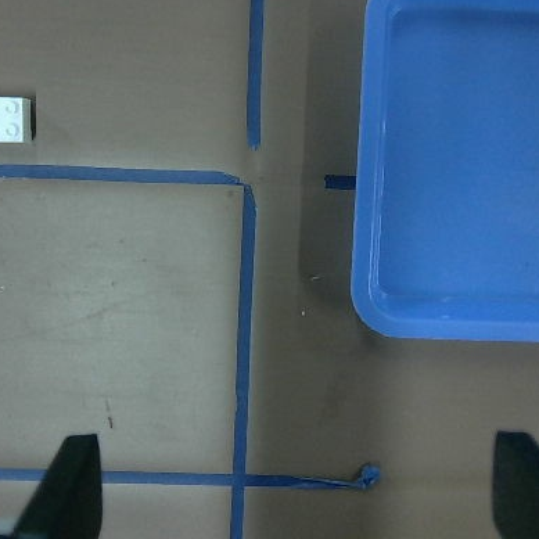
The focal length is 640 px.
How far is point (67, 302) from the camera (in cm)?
49.3
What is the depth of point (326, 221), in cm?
48.8
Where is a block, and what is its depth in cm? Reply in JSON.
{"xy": [2, 115], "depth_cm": 46.2}
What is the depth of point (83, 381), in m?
0.500
